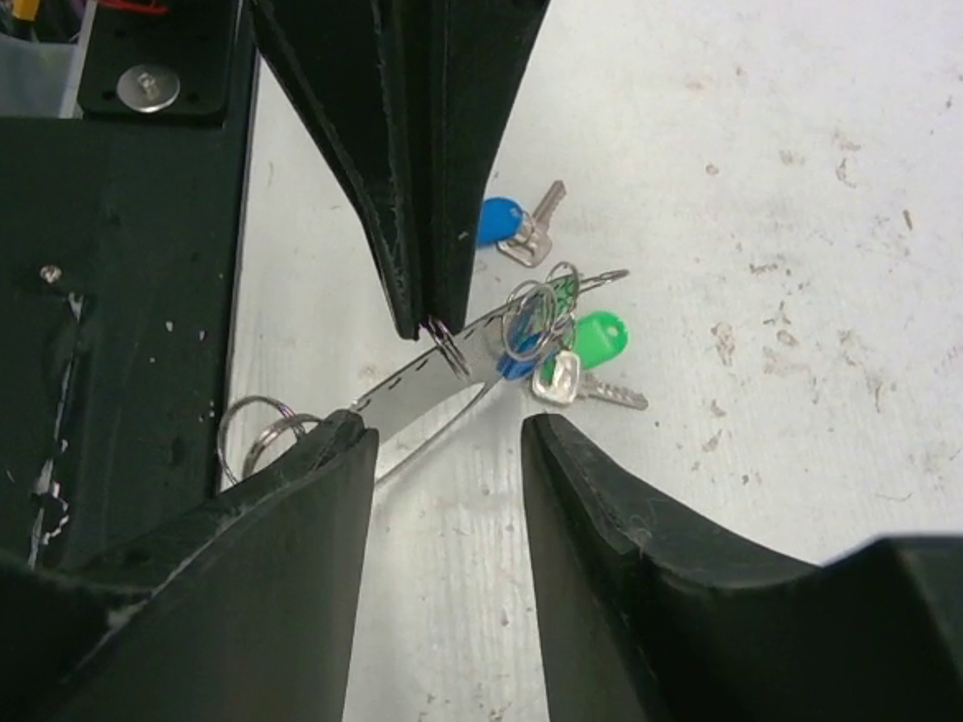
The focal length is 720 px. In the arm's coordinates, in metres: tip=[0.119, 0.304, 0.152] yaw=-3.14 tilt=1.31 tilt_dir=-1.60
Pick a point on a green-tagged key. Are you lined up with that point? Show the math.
Green-tagged key: pixel (602, 337)
Spot straight below the gripper: (412, 547)
Gap right in the image ≈ 0.083 m
Gap up in the image ≈ 0.093 m
Image right, in the arm's axes = (cos(yaw), sin(yaw)) = (cos(-3.14), sin(-3.14)) = (-1.000, -0.002)
Image up, in the arm's axes = (-sin(yaw), cos(yaw)) = (0.002, -1.000)
Move = gap right × image right + gap up × image up = 0.083 × (-1.000, -0.002) + 0.093 × (0.002, -1.000) = (-0.083, -0.093) m
Target = tip + move = (0.119, 0.304) + (-0.083, -0.093) = (0.036, 0.211) m
Length of the move = √((-0.083)² + (-0.093)²) = 0.125 m
Lined up (within 0.02 m)? 0.125 ≥ 0.02, so no
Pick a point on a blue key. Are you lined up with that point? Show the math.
Blue key: pixel (502, 213)
Spot straight below the gripper: (412, 547)
Gap right in the image ≈ 0.038 m
Gap up in the image ≈ 0.158 m
Image right, in the arm's axes = (cos(yaw), sin(yaw)) = (cos(-3.14), sin(-3.14)) = (-1.000, -0.002)
Image up, in the arm's axes = (-sin(yaw), cos(yaw)) = (0.002, -1.000)
Move = gap right × image right + gap up × image up = 0.038 × (-1.000, -0.002) + 0.158 × (0.002, -1.000) = (-0.038, -0.158) m
Target = tip + move = (0.119, 0.304) + (-0.038, -0.158) = (0.081, 0.146) m
Length of the move = √((-0.038)² + (-0.158)²) = 0.163 m
Lined up (within 0.02 m)? 0.163 ≥ 0.02, so no
